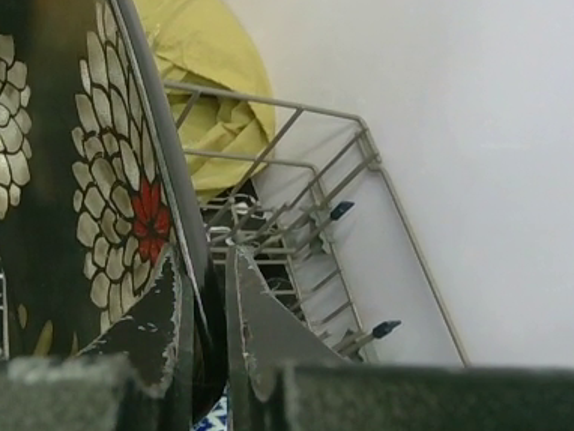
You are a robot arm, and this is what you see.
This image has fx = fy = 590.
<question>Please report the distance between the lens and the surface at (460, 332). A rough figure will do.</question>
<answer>42 cm</answer>
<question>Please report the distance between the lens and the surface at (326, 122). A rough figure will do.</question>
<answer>52 cm</answer>
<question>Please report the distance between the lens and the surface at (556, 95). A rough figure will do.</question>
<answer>36 cm</answer>
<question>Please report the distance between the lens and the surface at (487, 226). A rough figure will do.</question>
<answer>40 cm</answer>
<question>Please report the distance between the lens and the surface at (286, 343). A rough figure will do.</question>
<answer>9 cm</answer>
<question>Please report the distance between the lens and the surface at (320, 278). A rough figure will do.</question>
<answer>52 cm</answer>
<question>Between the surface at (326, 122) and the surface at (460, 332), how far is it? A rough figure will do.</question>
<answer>21 cm</answer>
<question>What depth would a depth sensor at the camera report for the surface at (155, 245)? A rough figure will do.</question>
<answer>16 cm</answer>
